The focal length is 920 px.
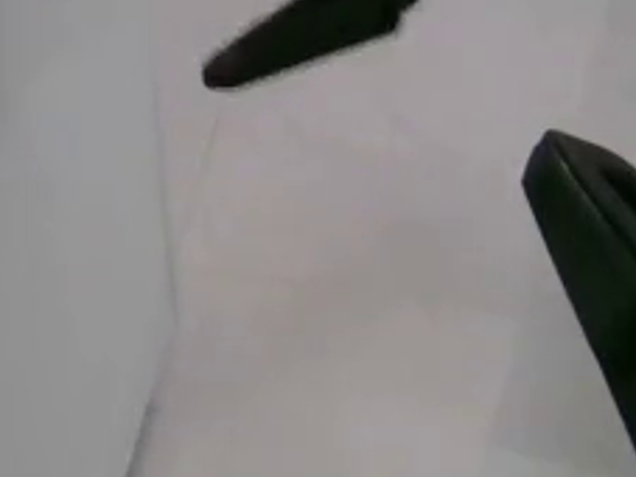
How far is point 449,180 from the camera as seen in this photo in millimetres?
1208

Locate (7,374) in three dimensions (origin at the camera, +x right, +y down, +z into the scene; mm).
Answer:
(-179, 79, 509)

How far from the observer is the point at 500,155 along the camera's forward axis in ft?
4.116

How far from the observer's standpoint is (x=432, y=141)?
4.140 ft

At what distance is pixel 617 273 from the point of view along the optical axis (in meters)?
0.114

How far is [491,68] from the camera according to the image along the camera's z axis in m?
1.404

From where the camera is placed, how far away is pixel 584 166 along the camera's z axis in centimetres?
12.5

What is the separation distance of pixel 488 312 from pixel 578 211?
3.130 feet

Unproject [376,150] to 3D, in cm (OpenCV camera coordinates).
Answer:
(7.1, -11.7, 124.4)

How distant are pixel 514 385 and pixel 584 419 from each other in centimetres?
7.0

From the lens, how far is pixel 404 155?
1.238 m

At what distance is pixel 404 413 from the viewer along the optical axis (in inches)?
37.75

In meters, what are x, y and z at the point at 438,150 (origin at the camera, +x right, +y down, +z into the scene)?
(0.149, -0.116, 1.253)

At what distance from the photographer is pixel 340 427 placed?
939 millimetres
